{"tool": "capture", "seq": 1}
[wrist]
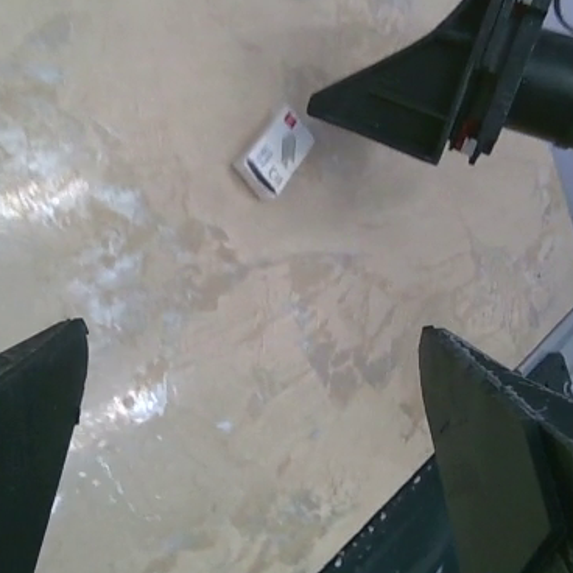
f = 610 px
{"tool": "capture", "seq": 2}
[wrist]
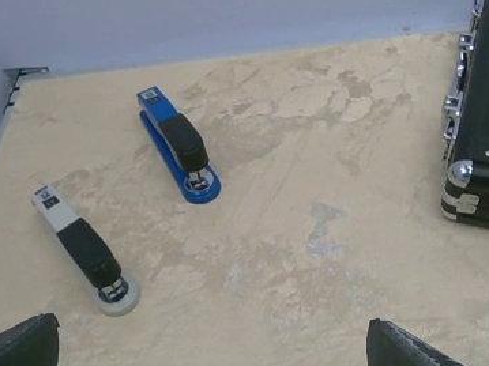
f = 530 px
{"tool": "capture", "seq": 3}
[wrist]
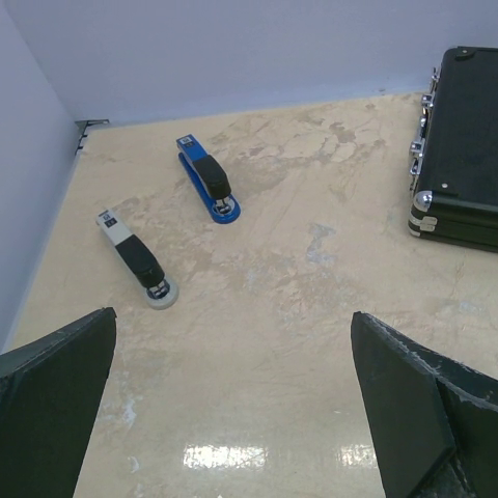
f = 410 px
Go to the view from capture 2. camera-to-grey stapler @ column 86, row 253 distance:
411 millimetres
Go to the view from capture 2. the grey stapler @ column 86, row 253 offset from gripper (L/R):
left by 110 millimetres
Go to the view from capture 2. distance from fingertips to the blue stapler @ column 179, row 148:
337 millimetres
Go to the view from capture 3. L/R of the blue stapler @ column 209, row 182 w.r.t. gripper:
left
